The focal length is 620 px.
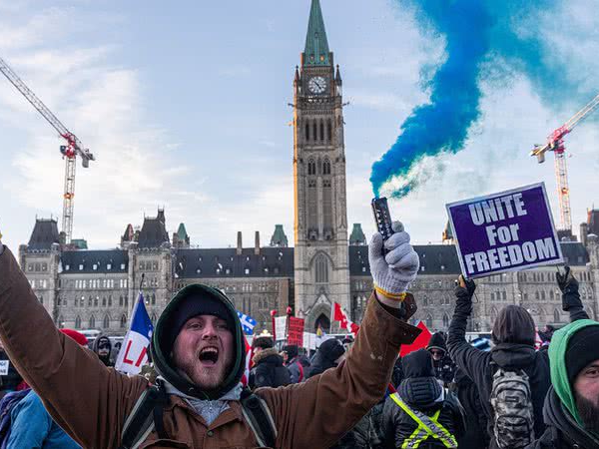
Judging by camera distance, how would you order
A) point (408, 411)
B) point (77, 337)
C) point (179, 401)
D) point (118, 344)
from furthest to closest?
point (118, 344) → point (77, 337) → point (408, 411) → point (179, 401)

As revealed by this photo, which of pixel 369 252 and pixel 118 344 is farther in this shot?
pixel 118 344

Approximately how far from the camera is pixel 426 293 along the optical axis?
3074 inches

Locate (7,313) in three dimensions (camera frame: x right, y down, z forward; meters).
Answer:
(-1.12, 0.34, 2.37)

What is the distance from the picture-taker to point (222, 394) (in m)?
2.73

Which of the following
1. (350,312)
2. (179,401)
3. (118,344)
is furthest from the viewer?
(350,312)

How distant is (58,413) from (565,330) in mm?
2415

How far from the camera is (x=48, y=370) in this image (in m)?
2.48

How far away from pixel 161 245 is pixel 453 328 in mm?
75360

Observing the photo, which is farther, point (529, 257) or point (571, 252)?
point (571, 252)

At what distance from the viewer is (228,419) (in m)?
2.60

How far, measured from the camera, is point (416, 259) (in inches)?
101

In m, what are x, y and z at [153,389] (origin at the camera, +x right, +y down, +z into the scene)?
(-0.62, 0.71, 2.64)

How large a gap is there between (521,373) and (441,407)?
86 cm

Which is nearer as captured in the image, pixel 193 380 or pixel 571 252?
pixel 193 380

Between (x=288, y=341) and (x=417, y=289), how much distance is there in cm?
5670

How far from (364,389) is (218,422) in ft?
2.14

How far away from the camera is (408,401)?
506cm

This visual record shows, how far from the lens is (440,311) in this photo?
77.5 m

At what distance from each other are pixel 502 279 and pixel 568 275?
248ft

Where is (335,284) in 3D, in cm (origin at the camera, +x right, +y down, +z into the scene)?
(423, 700, 7170)

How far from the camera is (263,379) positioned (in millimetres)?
7562

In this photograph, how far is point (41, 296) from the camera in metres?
75.4
